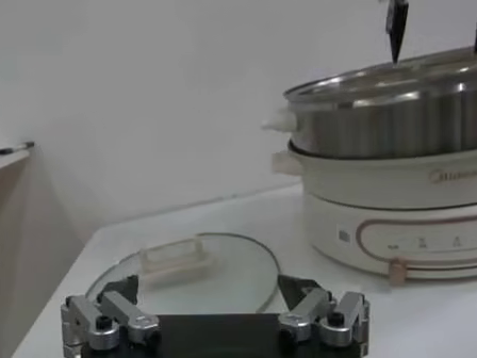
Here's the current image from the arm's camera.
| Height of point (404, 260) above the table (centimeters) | 3.7 |
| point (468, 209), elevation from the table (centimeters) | 8.9 |
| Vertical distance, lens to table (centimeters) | 26.9 |
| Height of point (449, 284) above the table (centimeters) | 0.0 |
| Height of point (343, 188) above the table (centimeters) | 11.3 |
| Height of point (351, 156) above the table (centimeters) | 15.1 |
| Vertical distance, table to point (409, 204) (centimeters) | 9.9 |
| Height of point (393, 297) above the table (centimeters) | 0.0 |
